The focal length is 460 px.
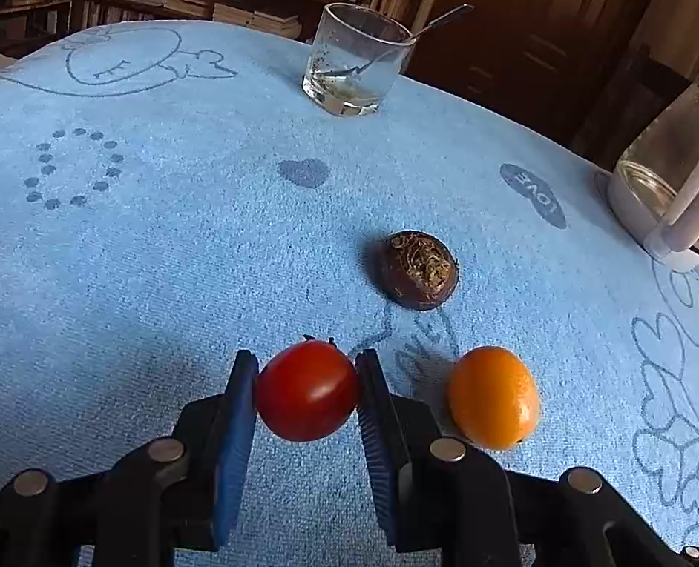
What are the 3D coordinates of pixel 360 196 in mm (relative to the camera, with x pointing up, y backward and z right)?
(50, -261, 7)

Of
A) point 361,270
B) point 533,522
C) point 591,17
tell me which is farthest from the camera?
point 591,17

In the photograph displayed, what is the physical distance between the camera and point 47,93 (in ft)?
0.708

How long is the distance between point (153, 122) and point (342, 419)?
21.0cm

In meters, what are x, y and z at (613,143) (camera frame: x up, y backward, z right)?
(0.411, -1.200, 0.830)

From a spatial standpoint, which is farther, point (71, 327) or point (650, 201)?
point (650, 201)

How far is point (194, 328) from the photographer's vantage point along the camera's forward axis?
0.548 feet

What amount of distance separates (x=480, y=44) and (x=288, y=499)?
76.79 inches

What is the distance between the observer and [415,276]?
0.691ft

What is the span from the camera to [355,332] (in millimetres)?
197

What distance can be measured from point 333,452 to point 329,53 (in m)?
0.280

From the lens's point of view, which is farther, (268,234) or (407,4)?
(407,4)

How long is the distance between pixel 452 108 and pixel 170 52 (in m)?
0.271

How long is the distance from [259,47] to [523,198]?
268 mm

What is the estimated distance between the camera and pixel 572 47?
1.574 m

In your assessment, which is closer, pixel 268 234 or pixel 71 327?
pixel 71 327

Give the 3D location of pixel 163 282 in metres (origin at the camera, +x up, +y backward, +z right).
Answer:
(0.000, -0.173, -0.074)

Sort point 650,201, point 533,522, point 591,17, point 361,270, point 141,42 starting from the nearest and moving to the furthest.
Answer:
point 533,522
point 361,270
point 141,42
point 650,201
point 591,17

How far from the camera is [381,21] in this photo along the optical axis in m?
0.328

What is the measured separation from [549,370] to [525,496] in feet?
0.541

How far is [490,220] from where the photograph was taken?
300 mm

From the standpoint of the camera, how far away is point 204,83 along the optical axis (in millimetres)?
293

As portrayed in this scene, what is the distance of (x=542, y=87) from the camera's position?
1715mm
